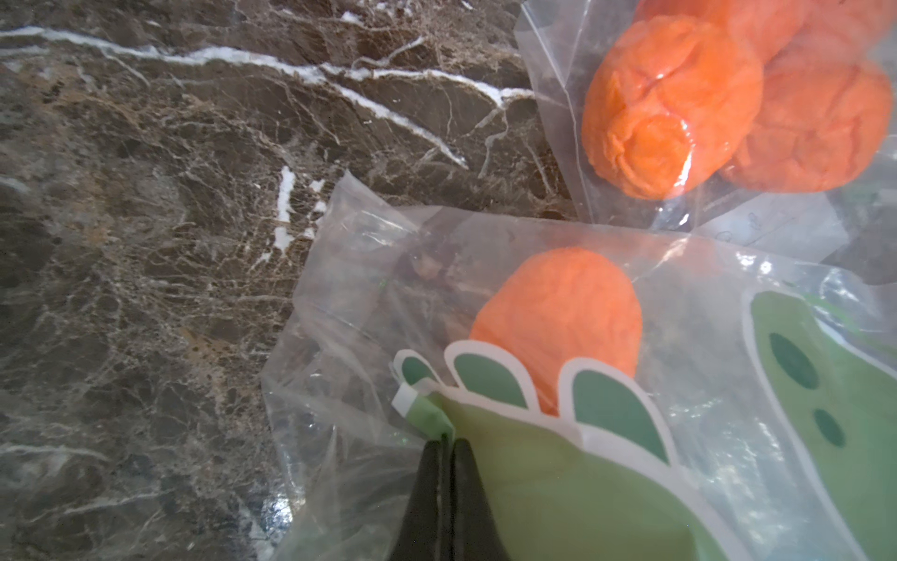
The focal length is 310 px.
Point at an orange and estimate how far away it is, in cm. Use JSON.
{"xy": [674, 94], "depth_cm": 12.6}
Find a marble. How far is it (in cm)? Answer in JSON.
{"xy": [188, 118], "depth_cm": 14.9}
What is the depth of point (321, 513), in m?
0.130
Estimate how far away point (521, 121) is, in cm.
18.0
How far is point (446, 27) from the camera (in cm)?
18.2
